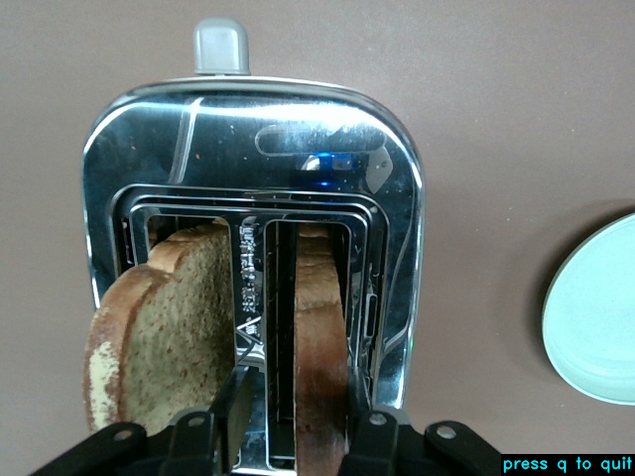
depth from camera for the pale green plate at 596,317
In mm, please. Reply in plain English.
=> Approximately 363 mm.
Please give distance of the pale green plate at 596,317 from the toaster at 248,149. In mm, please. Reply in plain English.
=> I get 376 mm.
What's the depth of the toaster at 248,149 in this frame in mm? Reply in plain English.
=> That's 151 mm.
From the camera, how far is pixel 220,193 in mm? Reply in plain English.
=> About 158 mm from the camera.
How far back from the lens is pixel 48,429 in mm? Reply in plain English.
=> About 444 mm from the camera.
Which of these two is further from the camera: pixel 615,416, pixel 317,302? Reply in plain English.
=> Probably pixel 615,416.
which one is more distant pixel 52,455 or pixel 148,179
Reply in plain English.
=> pixel 52,455
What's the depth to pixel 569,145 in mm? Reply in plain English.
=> I'd estimate 320 mm.
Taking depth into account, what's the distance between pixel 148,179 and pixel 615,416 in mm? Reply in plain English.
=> I'd say 499 mm.
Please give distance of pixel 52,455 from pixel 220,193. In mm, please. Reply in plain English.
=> I'd say 492 mm.
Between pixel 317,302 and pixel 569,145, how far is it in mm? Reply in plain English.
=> I'd say 291 mm.
